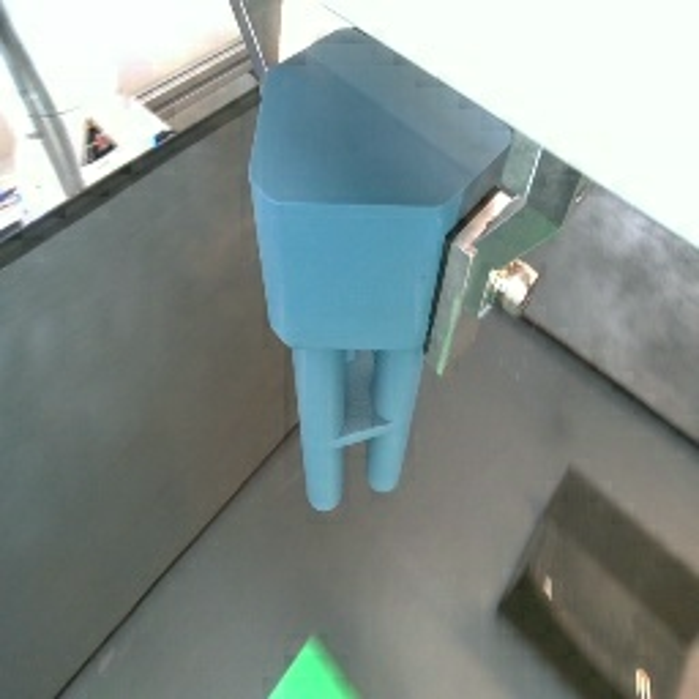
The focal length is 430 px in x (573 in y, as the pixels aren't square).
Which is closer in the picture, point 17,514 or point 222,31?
point 17,514

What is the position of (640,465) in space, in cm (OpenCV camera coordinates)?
(28.0, 7.9, 39.6)

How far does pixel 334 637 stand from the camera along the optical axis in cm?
32.9

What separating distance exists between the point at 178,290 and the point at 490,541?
306 mm

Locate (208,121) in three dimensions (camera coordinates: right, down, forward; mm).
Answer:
(-118, -155, 380)

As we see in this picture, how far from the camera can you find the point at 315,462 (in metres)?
0.20

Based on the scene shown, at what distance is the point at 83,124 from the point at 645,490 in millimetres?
604

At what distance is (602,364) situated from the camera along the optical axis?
434 millimetres

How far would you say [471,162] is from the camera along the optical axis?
0.11m

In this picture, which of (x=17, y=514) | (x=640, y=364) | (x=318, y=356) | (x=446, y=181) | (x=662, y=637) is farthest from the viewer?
(x=640, y=364)

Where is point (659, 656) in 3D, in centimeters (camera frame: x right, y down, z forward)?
(23.6, 17.0, 31.5)

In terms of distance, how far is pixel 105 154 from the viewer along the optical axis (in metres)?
0.46

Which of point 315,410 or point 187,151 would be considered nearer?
point 315,410

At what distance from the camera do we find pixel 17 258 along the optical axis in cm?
29.5

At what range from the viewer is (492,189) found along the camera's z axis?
115 mm

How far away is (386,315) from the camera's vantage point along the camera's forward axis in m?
0.14

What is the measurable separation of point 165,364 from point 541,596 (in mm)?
306

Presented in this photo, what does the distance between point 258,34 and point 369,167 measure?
2.05 inches

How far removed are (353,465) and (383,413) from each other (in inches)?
8.56

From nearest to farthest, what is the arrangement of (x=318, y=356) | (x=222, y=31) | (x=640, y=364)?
(x=318, y=356) < (x=640, y=364) < (x=222, y=31)

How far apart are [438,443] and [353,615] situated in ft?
0.47

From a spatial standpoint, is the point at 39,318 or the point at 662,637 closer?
the point at 39,318

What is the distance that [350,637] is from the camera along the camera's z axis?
0.33 metres
